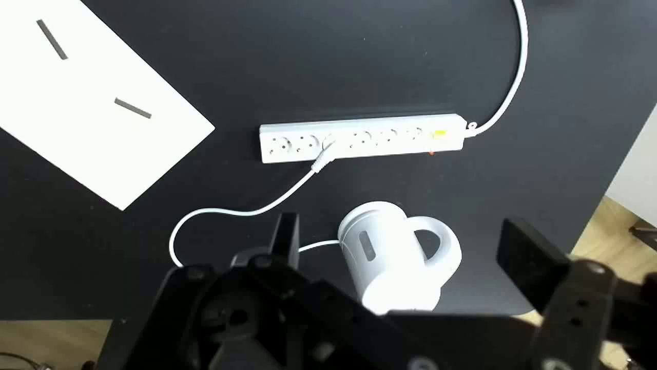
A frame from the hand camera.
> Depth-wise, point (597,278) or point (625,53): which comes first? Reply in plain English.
Going with point (597,278).
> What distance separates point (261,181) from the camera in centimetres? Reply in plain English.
Point (261,181) sits about 63 centimetres away.
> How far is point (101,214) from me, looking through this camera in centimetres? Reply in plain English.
I'd say 62 centimetres.
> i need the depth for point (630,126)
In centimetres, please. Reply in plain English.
Roughly 70 centimetres from the viewpoint.
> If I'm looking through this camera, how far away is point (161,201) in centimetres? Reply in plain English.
Depth: 62 centimetres.
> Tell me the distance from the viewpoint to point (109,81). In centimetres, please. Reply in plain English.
Its depth is about 52 centimetres.
